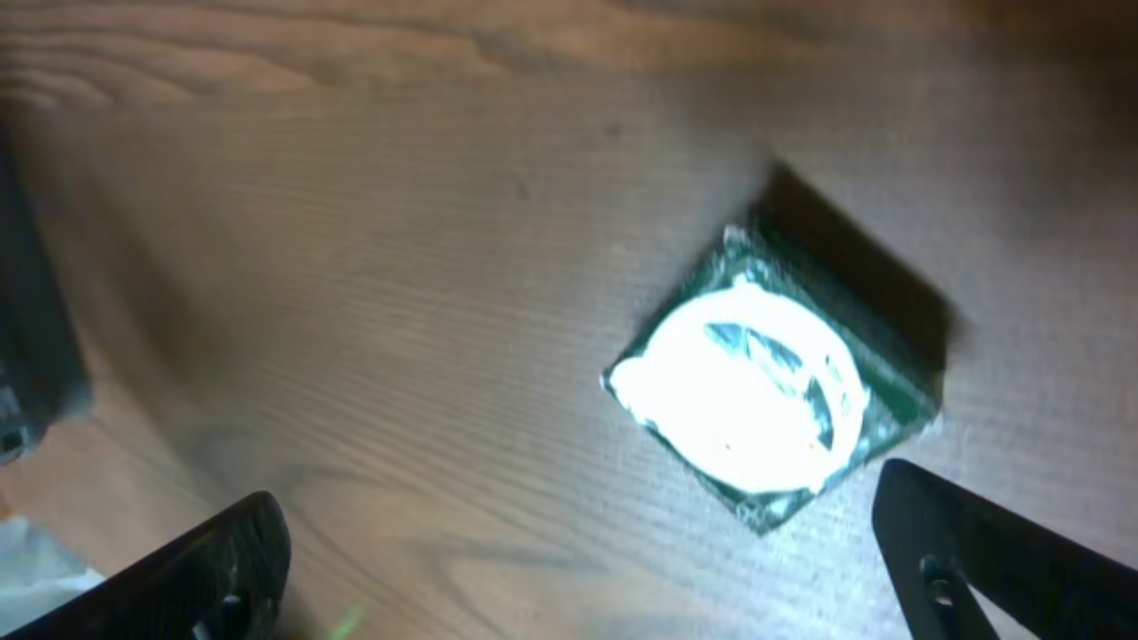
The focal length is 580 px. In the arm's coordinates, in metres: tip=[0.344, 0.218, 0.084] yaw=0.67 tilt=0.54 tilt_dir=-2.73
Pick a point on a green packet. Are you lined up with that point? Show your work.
Green packet: pixel (769, 379)
Going straight down, the gripper lands at: (692, 390)
Error right in the picture: about 0.018 m
Error up in the picture: about 0.007 m
Picture right, in the arm's axes = (cos(yaw), sin(yaw)) = (cos(0.67), sin(0.67)) = (0.784, 0.621)
Picture up, in the arm's axes = (-sin(yaw), cos(yaw)) = (-0.621, 0.784)
Move = error right * picture right + error up * picture up = 0.018 * (0.784, 0.621) + 0.007 * (-0.621, 0.784) = (0.010, 0.017) m
Goal = tip + move = (0.344, 0.218) + (0.010, 0.017) = (0.354, 0.235) m
Length of the move = sqrt(0.010^2 + 0.017^2) = 0.01972 m
Lined up (within 0.02 m)? 0.01972 < 0.02, so yes
